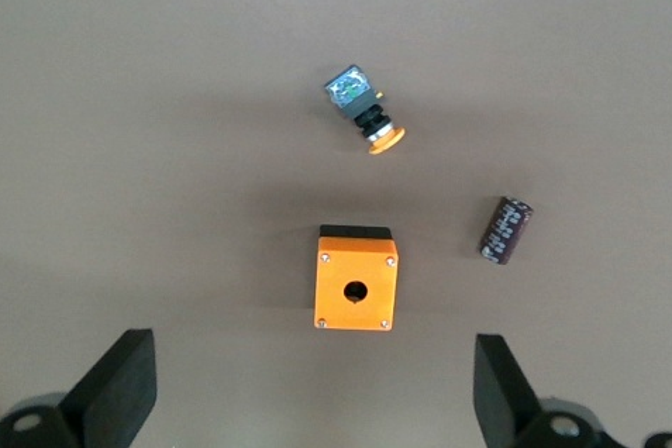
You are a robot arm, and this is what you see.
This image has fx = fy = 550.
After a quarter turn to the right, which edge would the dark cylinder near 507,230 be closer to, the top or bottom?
Bottom
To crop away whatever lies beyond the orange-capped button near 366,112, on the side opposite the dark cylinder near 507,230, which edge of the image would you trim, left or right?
Left
